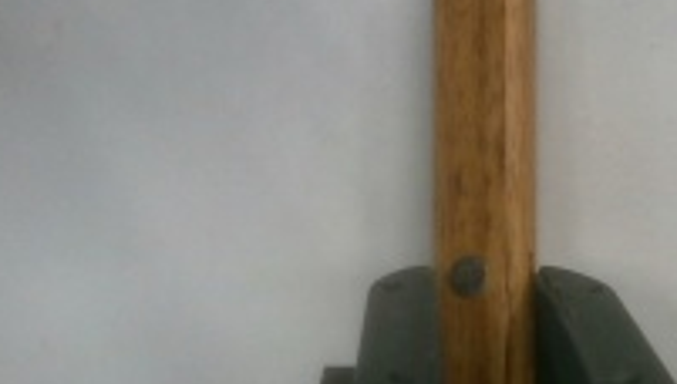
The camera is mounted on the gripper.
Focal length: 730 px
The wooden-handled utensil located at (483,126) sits 3 in from the camera.
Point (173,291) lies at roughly 5 in from the camera.
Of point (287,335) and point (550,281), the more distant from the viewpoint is point (287,335).
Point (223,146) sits 5 in from the camera.
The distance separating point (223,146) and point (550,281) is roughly 3 in.
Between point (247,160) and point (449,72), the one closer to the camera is point (449,72).
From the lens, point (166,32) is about 6 in away.
